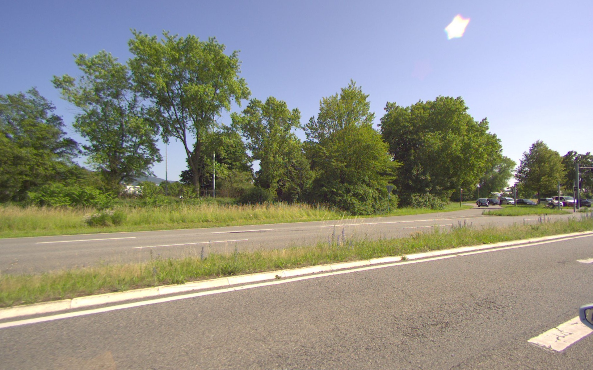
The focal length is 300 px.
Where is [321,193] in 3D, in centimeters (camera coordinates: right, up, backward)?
(205, -56, -2747)

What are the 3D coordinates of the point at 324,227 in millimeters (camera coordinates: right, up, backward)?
(1229, -1867, -14763)

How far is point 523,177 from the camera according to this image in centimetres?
4845

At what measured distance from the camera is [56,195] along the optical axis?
23.4 metres

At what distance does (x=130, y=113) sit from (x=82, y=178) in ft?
24.8

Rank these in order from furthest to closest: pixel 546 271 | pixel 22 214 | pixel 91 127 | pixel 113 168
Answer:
pixel 113 168 > pixel 91 127 > pixel 22 214 > pixel 546 271

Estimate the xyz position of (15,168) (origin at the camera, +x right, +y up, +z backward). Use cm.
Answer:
(-2081, 131, -2235)

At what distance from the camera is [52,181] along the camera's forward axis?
24.3m

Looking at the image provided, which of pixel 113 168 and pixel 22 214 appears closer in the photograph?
pixel 22 214

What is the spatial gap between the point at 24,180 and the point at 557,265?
111ft

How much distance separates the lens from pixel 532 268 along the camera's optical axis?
601 cm

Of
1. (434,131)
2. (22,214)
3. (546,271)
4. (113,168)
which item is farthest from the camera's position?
(434,131)

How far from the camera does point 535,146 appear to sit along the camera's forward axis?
4754 cm

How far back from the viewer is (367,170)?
28.1m

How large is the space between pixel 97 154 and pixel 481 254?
29.5 meters

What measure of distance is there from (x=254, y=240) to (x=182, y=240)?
2.42m

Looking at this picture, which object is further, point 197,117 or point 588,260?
point 197,117

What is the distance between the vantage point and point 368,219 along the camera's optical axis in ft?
67.6

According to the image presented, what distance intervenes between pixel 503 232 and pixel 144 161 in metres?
32.7

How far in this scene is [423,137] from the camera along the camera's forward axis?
41.5 metres

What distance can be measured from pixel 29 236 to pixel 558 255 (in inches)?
719

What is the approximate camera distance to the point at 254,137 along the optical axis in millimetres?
42495

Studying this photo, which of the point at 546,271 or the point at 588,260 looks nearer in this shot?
the point at 546,271
